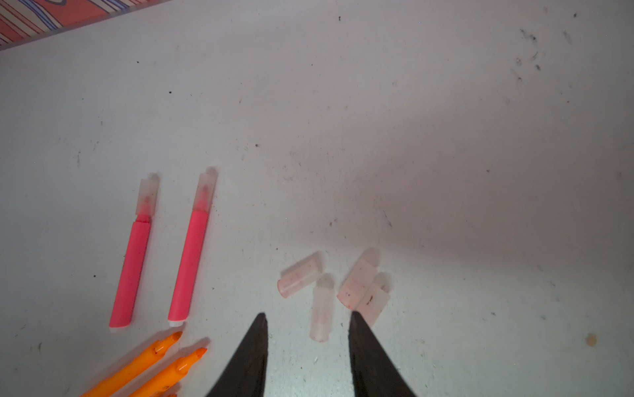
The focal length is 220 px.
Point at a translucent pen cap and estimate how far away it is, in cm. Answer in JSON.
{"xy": [148, 189], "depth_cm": 24.1}
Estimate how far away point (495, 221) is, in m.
0.172
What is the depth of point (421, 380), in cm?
16.1
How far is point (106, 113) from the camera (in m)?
0.289
